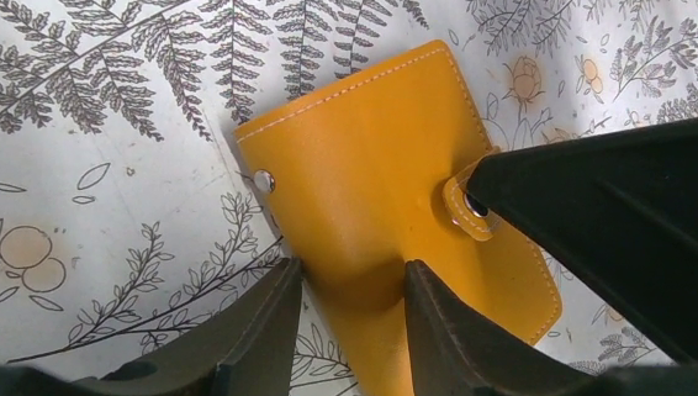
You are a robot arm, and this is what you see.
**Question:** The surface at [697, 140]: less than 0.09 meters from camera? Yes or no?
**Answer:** no

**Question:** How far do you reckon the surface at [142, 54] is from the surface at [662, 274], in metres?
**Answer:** ~0.142 meters

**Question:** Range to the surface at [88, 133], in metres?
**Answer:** About 0.131 meters.

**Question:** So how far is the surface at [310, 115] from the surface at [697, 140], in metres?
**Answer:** Around 0.095 meters.

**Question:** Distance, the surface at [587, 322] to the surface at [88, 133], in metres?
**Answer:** It's about 0.196 meters.

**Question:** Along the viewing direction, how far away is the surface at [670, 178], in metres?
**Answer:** Depth: 0.125 meters.

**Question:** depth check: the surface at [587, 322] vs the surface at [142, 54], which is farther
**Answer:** Farther: the surface at [587, 322]

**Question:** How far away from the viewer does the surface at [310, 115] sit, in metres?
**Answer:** It's 0.143 meters away.

